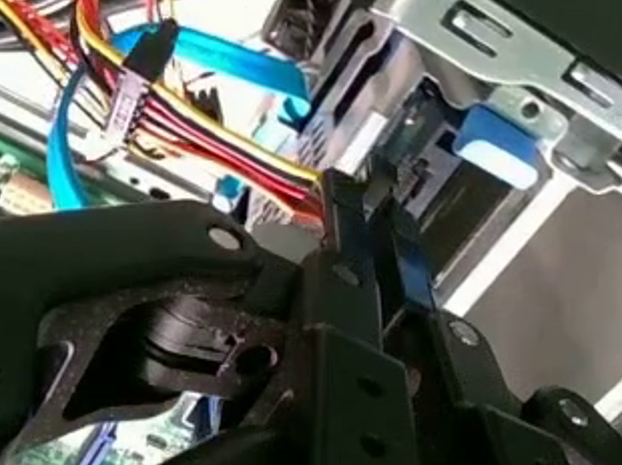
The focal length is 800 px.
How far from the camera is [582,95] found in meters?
0.141

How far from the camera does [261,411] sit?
0.340 ft

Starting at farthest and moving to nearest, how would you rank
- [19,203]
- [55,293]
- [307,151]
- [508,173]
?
[19,203] > [307,151] > [508,173] > [55,293]

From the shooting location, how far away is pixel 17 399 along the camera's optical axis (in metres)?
0.070

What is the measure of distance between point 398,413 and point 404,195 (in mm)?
83

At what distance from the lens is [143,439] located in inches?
15.08

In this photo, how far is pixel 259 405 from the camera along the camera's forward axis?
105mm

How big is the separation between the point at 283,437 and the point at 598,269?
0.175m

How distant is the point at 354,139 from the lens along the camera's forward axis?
0.553 ft

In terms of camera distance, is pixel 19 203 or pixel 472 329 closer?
pixel 472 329

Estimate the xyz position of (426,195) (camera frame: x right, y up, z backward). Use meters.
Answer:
(0.024, 0.008, -0.167)

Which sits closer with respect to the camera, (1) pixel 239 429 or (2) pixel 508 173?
(1) pixel 239 429

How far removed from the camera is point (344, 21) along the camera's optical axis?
0.803 feet

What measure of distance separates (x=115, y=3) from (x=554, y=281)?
0.160 m

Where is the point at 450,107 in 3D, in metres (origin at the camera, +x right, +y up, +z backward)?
(0.028, 0.025, -0.161)

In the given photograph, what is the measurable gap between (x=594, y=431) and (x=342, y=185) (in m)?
0.064

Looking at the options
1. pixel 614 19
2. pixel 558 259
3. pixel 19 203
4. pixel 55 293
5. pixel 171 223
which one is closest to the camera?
pixel 55 293

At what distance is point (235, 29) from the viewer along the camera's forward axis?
298 millimetres

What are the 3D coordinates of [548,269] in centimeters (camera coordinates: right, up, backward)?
(7.9, -1.3, -26.5)

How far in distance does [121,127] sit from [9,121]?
171mm

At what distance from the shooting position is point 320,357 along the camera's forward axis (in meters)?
0.093

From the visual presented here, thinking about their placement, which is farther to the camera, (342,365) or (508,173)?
(508,173)
